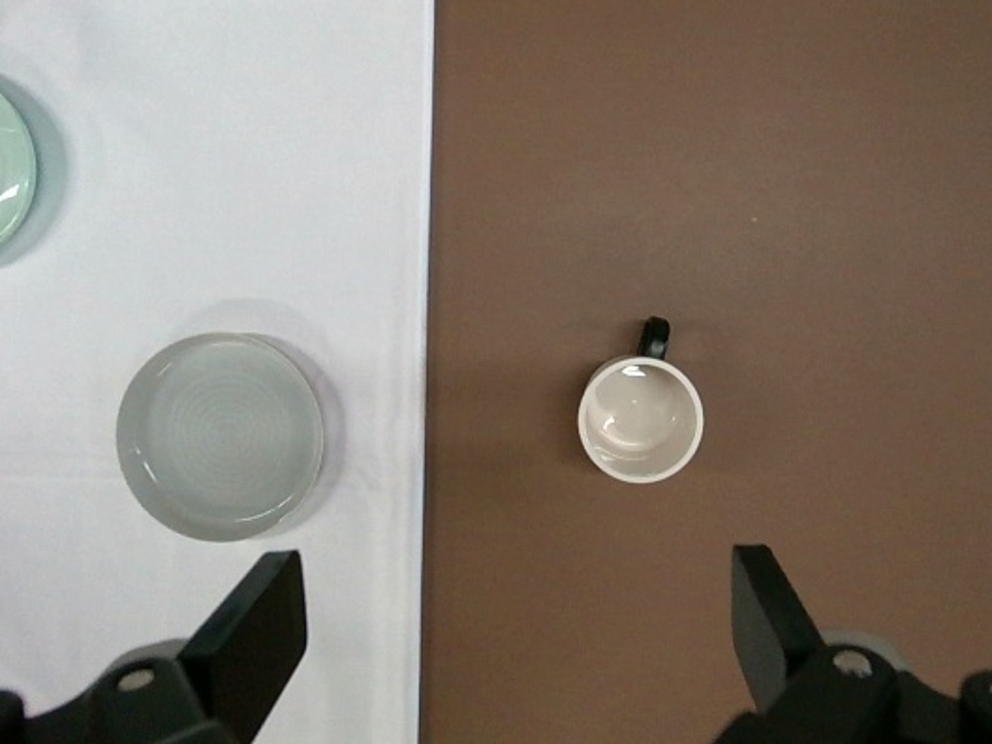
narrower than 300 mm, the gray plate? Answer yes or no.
Yes

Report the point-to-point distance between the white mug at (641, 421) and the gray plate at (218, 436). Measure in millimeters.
374 mm

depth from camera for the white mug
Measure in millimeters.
632 mm

